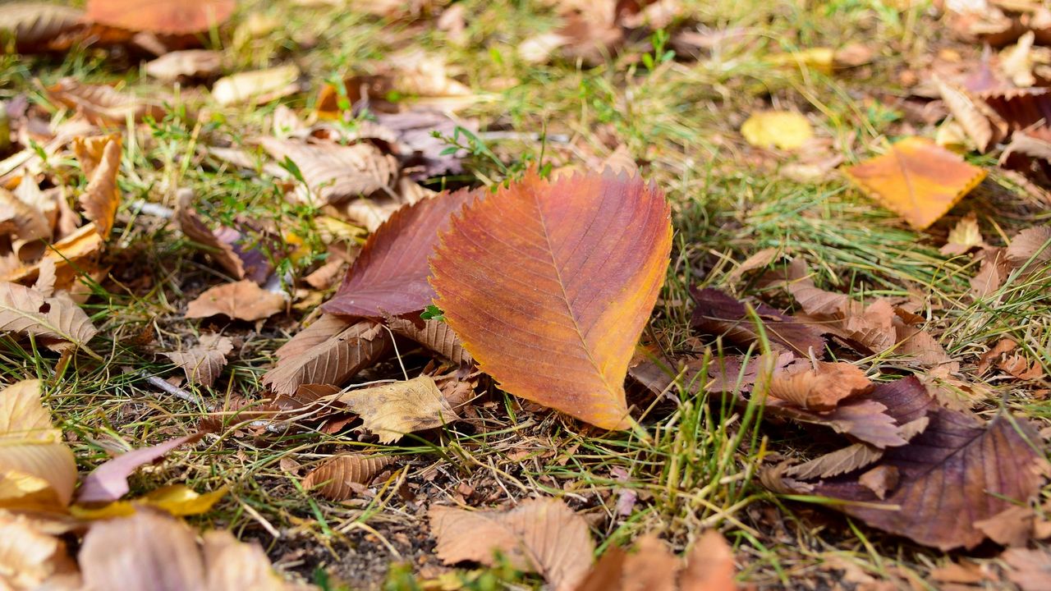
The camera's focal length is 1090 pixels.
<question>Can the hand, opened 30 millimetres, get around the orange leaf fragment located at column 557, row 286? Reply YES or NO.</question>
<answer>NO</answer>
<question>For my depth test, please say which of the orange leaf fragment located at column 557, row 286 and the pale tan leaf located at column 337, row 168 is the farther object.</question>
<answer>the pale tan leaf</answer>
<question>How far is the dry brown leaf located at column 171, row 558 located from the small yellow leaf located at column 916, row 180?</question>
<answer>284 millimetres</answer>
